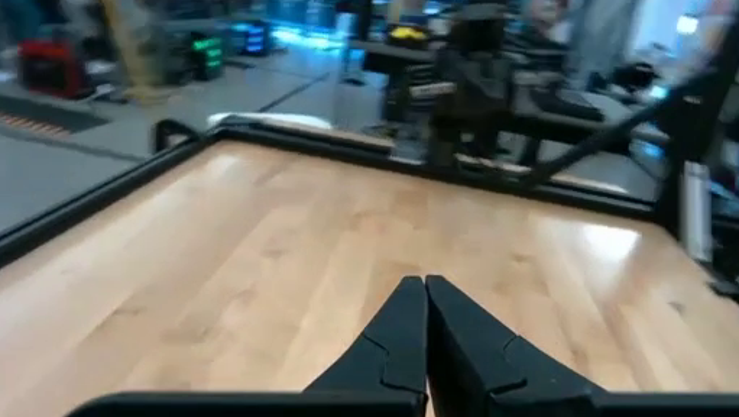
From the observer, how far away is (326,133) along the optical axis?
800mm

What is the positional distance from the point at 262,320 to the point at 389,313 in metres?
0.30

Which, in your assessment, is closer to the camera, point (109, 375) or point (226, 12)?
point (109, 375)

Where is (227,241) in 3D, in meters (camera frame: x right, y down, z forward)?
(-0.140, 0.033, 0.467)

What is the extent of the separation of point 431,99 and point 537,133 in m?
0.64

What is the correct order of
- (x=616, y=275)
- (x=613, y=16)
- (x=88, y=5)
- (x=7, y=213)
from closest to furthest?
(x=616, y=275), (x=7, y=213), (x=613, y=16), (x=88, y=5)

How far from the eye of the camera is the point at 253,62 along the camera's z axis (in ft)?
15.92

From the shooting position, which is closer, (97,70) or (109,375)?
(109,375)

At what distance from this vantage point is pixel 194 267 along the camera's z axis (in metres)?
0.42

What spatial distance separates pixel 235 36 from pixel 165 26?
0.60 meters

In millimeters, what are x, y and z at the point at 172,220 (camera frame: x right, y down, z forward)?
(-203, 13, 486)

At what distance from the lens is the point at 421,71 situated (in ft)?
1.86

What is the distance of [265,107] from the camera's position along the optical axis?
3839 mm

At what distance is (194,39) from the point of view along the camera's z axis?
13.935 feet

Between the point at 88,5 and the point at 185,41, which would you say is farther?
the point at 185,41

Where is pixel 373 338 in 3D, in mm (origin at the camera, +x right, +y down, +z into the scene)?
(1, 21, 74)

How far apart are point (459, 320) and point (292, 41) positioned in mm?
4878

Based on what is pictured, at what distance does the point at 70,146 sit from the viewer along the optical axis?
2747 millimetres

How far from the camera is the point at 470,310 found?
0.08 meters

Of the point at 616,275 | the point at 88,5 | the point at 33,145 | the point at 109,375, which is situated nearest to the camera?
the point at 109,375

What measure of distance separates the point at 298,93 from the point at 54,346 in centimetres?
416.8

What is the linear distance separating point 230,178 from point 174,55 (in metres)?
4.05

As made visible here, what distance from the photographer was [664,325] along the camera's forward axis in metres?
0.45
